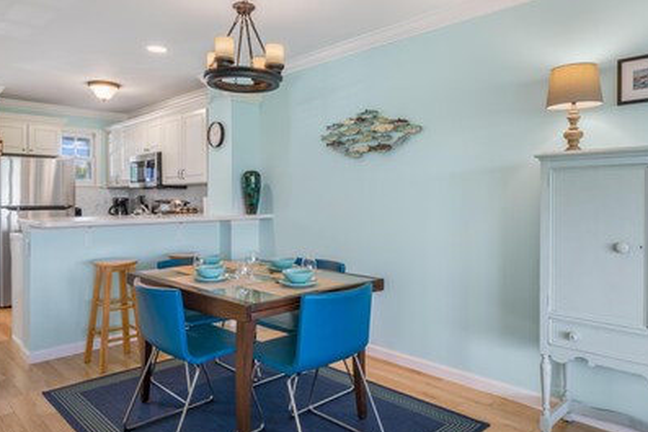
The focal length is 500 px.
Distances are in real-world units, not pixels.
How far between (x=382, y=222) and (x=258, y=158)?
167 centimetres

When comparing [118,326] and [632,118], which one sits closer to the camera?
[632,118]

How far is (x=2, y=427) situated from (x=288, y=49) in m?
3.17

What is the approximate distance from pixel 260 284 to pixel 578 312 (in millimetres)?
1567

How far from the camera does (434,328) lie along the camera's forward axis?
11.2 ft

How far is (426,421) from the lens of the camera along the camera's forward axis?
9.05ft

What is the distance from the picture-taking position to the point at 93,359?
12.1 feet

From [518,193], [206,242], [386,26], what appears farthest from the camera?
[206,242]

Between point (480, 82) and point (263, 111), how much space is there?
230 centimetres

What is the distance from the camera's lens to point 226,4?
305cm

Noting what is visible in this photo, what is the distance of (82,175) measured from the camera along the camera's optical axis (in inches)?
261

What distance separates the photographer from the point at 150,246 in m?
4.21

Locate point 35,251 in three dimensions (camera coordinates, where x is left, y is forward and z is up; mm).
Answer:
(2115, 3620, -260)

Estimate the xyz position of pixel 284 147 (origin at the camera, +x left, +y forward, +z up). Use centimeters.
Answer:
(36, 455, 63)

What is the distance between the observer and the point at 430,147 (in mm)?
3402

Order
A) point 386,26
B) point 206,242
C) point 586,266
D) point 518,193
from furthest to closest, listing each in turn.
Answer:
point 206,242, point 386,26, point 518,193, point 586,266

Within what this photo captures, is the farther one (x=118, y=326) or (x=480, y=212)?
(x=118, y=326)

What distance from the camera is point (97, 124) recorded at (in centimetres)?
671

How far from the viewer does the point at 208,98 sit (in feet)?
16.6

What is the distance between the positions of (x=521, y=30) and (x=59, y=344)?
12.7 ft

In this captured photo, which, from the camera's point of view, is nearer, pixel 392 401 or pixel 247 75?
pixel 247 75

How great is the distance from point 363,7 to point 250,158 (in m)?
2.06

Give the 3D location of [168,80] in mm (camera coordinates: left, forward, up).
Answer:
(1566, 4962, 1371)
